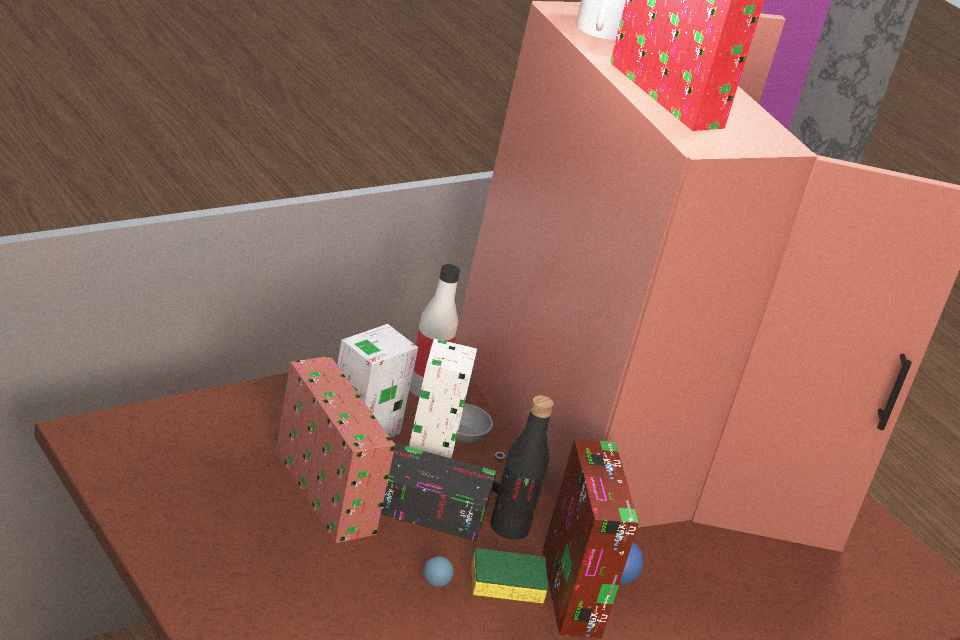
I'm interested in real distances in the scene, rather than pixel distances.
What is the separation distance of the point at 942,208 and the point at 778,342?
0.298m

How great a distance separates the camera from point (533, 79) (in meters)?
2.426

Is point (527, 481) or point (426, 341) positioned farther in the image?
point (426, 341)

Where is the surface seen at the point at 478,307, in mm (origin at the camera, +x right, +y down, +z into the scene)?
(-2, -21, 2652)

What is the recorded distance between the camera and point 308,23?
5.549m

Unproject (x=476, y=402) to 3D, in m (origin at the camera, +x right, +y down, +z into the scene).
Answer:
(-0.006, 0.135, 2.636)

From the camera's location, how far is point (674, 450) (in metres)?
2.375

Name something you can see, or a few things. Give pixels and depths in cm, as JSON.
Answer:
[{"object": "box", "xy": [589, 538], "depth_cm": 211.6}, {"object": "mug", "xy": [600, 17], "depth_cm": 229.8}]

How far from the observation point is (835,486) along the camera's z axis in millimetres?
2423

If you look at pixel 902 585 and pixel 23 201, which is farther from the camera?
pixel 23 201

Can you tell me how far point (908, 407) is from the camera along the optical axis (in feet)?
13.824

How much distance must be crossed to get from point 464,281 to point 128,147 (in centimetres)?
188.2

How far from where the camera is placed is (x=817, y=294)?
2.250 m

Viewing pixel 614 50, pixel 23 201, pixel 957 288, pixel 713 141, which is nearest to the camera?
pixel 713 141

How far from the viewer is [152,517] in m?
2.249

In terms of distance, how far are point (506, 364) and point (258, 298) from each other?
467 mm

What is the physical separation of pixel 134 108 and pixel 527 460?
283.7 centimetres

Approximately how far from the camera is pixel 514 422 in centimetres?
256.0
